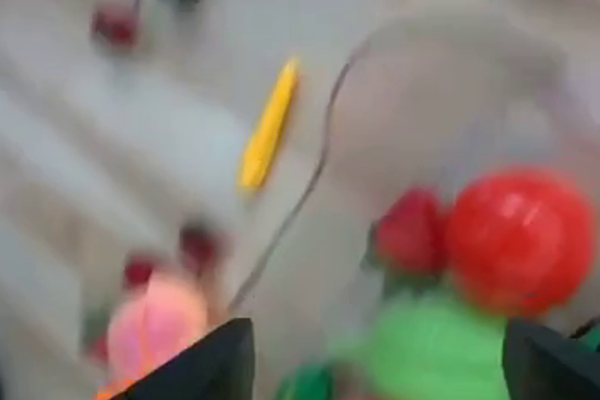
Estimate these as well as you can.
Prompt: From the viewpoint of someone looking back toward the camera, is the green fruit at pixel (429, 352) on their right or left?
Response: left

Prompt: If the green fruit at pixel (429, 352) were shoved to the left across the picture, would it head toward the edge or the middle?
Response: the middle

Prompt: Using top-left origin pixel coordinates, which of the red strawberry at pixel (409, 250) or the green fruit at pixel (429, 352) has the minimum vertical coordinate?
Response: the red strawberry

